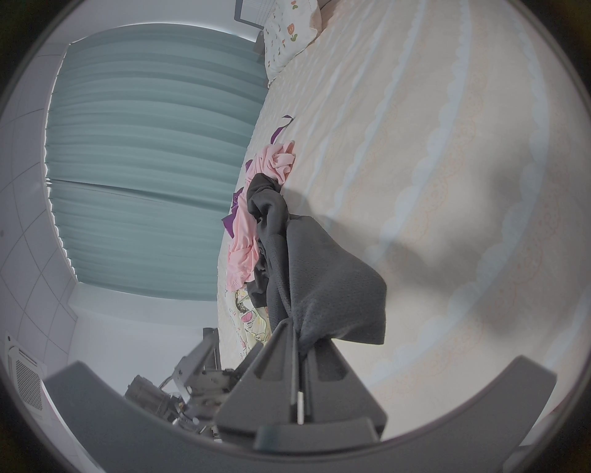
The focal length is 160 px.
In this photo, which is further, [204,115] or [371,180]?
[204,115]

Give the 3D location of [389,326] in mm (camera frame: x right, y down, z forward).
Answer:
(76, 72, 107)

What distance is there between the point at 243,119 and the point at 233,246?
1.39 m

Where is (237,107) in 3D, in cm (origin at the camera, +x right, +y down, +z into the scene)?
(-49.5, -110.6, 109.4)

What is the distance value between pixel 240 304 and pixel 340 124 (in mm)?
408

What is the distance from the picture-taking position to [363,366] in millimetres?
115

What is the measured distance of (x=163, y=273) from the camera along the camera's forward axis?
1.77 meters

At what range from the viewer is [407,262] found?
0.347 feet

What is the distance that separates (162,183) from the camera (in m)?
1.20

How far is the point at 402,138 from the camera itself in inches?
4.51

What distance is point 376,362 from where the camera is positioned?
106 millimetres

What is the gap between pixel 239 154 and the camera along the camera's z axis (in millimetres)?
1345

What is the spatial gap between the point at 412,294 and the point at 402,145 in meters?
0.13

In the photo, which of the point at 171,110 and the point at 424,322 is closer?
the point at 424,322

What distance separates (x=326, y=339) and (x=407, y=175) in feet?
0.44

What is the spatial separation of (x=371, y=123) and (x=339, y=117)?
71 millimetres

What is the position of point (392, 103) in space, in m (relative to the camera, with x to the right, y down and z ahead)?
(0.103, -0.141, 0.121)

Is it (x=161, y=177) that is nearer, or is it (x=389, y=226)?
(x=389, y=226)

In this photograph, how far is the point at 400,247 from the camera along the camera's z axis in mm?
112

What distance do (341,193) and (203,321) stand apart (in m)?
2.76

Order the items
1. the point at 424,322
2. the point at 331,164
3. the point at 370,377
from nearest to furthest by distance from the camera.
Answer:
the point at 424,322, the point at 370,377, the point at 331,164

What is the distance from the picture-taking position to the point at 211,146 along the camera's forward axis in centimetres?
120.8

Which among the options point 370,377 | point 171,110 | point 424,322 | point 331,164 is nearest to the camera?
point 424,322
